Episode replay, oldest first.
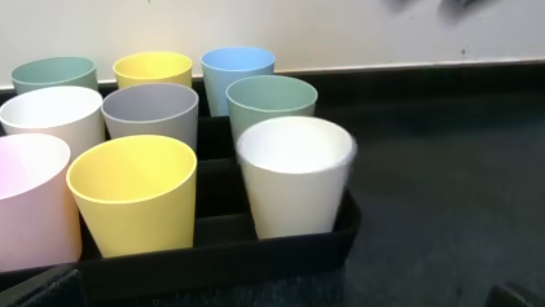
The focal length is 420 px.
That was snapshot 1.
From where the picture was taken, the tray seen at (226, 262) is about twenty-seven centimetres away.
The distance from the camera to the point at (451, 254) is thirty-two centimetres.
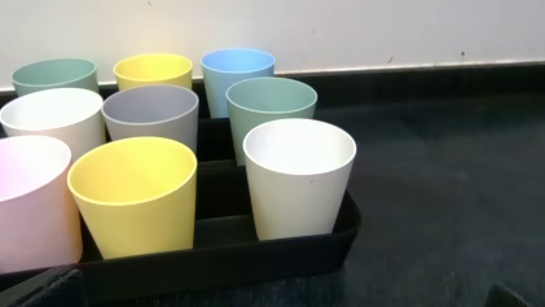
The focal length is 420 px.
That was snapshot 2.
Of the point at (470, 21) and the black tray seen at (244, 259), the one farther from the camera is the point at (470, 21).
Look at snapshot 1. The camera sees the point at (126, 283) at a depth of twenty-six centimetres.
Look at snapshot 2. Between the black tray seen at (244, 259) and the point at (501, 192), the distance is twenty-six centimetres.
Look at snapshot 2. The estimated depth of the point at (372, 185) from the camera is forty centimetres.
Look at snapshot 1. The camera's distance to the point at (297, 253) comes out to twenty-eight centimetres.
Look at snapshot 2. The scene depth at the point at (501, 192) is thirty-nine centimetres.
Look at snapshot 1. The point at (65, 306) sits nine centimetres from the camera.
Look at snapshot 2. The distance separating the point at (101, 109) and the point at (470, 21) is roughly forty-four centimetres.
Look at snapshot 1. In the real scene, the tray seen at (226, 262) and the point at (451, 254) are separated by seventeen centimetres, point to point.
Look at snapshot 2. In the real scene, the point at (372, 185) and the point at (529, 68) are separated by thirty-four centimetres, point to point.
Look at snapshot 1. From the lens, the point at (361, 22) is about fifty centimetres away.
